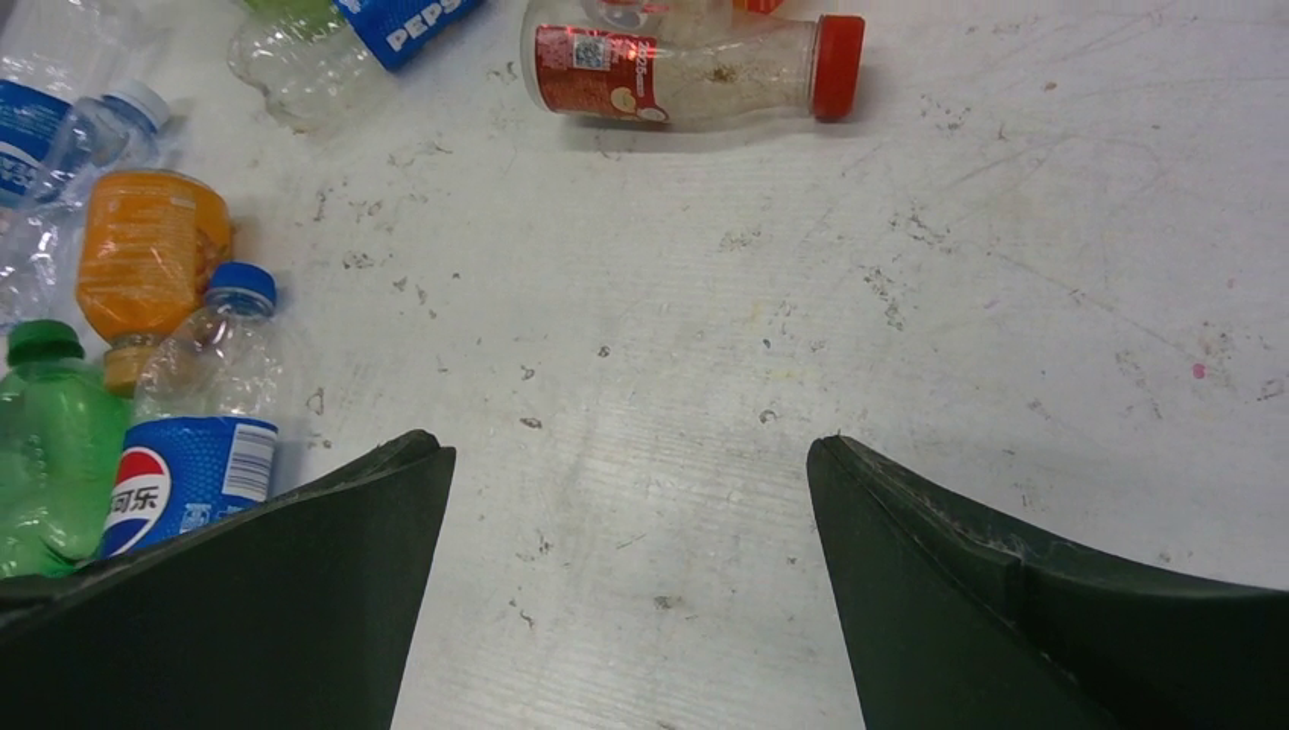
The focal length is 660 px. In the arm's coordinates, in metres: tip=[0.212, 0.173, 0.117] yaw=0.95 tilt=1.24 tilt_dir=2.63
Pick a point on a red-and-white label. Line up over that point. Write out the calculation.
Red-and-white label: at (593, 61)
Going straight down, the gripper lands at: (722, 511)
Offset right in the picture: about -0.038 m
Offset up in the picture: about 0.186 m
Picture right, in the arm's axes = (cos(yaw), sin(yaw)) = (cos(0.95), sin(0.95)) = (0.582, 0.813)
Picture up, in the arm's axes = (-sin(yaw), cos(yaw)) = (-0.813, 0.582)
Move = offset right * picture right + offset up * picture up = -0.038 * (0.582, 0.813) + 0.186 * (-0.813, 0.582) = (-0.173, 0.077) m
Target = tip + move = (0.212, 0.173) + (-0.173, 0.077) = (0.039, 0.250) m
Distance to move = sqrt((-0.173)^2 + 0.077^2) = 0.189 m
Lined up before moving (within 0.02 m)? 0.189 >= 0.02, so no
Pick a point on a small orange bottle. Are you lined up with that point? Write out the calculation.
Small orange bottle: at (158, 224)
Going straight down, the gripper lands at: (722, 511)
Offset right in the picture: about -0.280 m
Offset up in the picture: about 0.151 m
Picture right, in the arm's axes = (cos(yaw), sin(yaw)) = (cos(0.95), sin(0.95)) = (0.582, 0.813)
Picture up, in the arm's axes = (-sin(yaw), cos(yaw)) = (-0.813, 0.582)
Move = offset right * picture right + offset up * picture up = -0.280 * (0.582, 0.813) + 0.151 * (-0.813, 0.582) = (-0.286, -0.140) m
Target = tip + move = (0.212, 0.173) + (-0.286, -0.140) = (-0.074, 0.033) m
Distance to move = sqrt((-0.286)^2 + (-0.140)^2) = 0.318 m
Lined up (within 0.02 m)? 0.318 >= 0.02, so no
